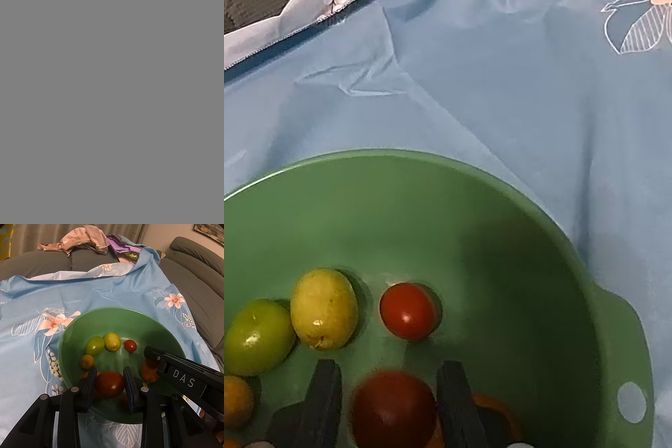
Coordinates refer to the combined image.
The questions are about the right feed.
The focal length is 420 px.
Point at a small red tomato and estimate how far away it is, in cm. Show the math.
Location: (406, 311)
Edge pixels: (386, 290), (430, 333)
Apparent size = sqrt((430 - 386)^2 + (333 - 290)^2) = 62 px
Physical size ≈ 2.9 cm
Distance from the camera = focal length * physical size / apparent size = 420 * 2.9 / 62 = 19.6 cm
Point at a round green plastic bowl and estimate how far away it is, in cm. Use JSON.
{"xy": [526, 245], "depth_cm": 14.3}
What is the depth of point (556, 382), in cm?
13.6
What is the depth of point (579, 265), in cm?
11.9
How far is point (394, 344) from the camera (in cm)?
20.5
